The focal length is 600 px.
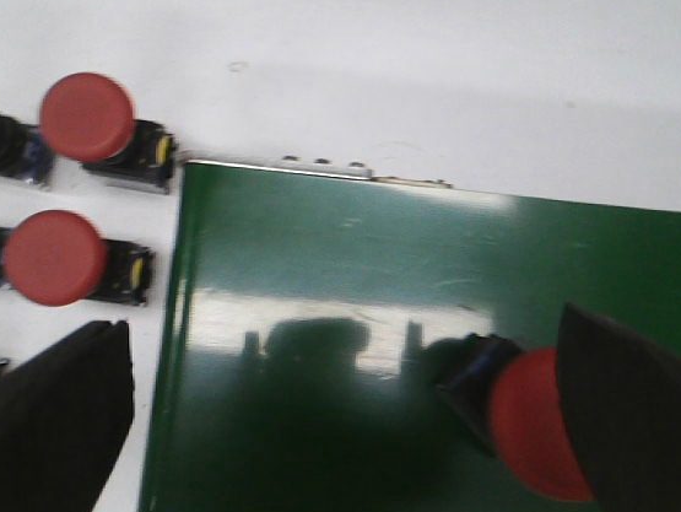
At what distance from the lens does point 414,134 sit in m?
0.32

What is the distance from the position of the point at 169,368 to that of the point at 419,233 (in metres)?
0.11

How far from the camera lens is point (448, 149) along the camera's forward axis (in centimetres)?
31.7

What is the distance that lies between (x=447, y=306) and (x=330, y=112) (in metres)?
0.13

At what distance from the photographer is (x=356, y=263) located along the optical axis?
0.24 metres

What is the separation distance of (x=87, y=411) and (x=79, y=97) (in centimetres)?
18.8

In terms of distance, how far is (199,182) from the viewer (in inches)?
9.55

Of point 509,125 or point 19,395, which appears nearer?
point 19,395

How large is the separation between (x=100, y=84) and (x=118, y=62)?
0.09 m

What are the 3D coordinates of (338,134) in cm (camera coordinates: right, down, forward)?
(-0.1, -6.5, 31.7)

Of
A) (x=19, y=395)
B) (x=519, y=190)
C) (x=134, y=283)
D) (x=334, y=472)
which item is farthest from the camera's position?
(x=519, y=190)

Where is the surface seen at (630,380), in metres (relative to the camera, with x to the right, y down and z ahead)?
(0.040, 0.017, 0.084)

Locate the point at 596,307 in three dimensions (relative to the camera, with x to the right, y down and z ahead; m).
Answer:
(0.100, 0.020, 0.238)

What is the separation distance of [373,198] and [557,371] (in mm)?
146

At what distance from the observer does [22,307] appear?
302 millimetres

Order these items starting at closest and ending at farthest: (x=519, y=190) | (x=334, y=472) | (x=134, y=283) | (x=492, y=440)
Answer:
1. (x=492, y=440)
2. (x=334, y=472)
3. (x=134, y=283)
4. (x=519, y=190)

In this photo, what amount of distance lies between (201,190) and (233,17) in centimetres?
13.3

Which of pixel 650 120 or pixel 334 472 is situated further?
pixel 650 120

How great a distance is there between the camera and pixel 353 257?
24.0 centimetres

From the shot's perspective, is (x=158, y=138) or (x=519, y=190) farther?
(x=519, y=190)

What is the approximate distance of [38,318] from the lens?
0.30 meters

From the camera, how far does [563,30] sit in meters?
0.33

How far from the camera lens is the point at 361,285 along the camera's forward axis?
23.9 cm
